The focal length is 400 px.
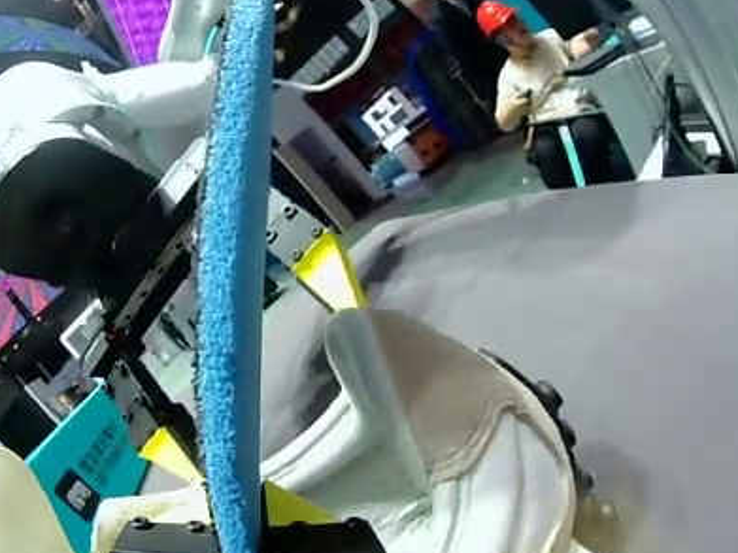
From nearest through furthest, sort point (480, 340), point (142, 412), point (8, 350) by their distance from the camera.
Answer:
1. point (142, 412)
2. point (480, 340)
3. point (8, 350)

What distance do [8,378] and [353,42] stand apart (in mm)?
7503

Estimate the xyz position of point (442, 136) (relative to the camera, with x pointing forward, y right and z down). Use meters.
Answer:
(5.162, 1.068, -1.887)

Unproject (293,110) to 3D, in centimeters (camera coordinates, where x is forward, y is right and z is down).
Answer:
(581.6, -103.3, -262.2)

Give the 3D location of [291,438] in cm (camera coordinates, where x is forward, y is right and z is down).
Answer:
(31.9, -6.3, 13.9)

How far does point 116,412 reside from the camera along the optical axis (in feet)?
1.641

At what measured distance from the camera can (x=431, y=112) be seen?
5.103 metres

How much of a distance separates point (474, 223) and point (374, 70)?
220.98 inches

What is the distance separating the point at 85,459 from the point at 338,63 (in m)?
6.270

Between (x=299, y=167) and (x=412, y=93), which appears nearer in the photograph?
(x=412, y=93)

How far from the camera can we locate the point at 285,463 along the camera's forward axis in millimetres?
119

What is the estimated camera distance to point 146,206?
15.8 centimetres

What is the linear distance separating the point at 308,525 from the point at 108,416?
567 millimetres

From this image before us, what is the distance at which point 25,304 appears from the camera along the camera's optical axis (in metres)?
4.541

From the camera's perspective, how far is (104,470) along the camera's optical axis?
1.245 feet

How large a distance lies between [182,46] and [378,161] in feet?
17.827

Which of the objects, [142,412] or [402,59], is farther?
[402,59]

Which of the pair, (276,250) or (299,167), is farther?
(299,167)

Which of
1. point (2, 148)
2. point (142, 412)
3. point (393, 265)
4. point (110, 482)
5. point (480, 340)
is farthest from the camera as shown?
point (393, 265)

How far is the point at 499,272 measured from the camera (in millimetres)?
341

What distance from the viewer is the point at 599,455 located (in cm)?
13.7

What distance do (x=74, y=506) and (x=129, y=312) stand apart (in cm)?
32.6

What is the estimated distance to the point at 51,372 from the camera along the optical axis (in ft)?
15.354
